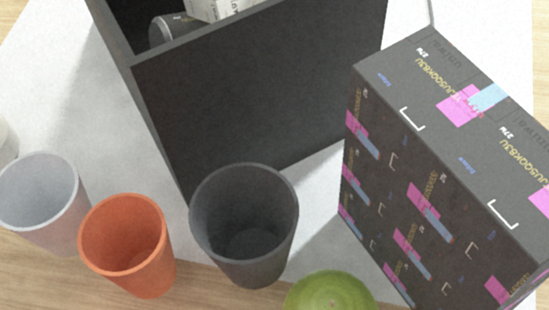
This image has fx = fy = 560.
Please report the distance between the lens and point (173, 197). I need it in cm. 54.6 cm
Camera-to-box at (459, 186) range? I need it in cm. 30.4 cm
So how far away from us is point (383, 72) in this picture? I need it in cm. 34.1 cm
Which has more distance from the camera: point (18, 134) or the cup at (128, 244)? Point (18, 134)
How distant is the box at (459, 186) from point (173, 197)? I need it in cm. 31.3 cm
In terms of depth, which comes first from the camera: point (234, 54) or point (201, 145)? Point (234, 54)
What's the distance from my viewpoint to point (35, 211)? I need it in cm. 51.4 cm
